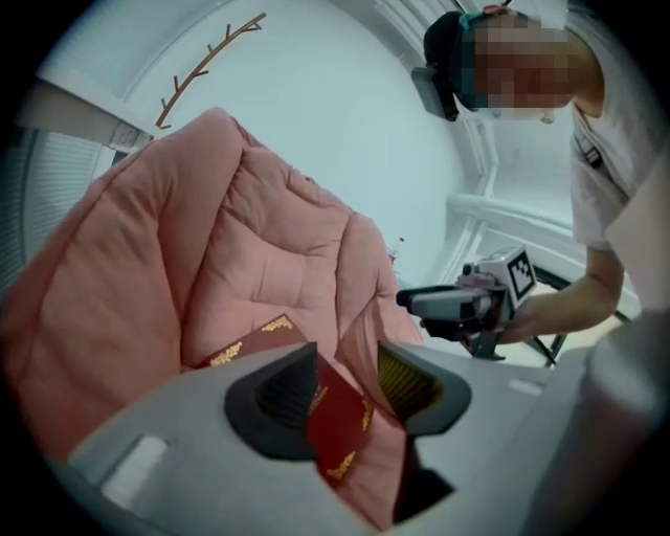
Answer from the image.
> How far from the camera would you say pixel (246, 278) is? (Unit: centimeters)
I'd say 29.5 centimetres.
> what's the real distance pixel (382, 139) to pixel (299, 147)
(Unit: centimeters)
Straight line: 74.9 centimetres.
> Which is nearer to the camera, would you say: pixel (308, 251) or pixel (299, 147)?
The closer one is pixel (308, 251).
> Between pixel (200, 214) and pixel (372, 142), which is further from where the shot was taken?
I think pixel (372, 142).
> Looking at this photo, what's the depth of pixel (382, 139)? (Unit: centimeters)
113.9 centimetres or so.
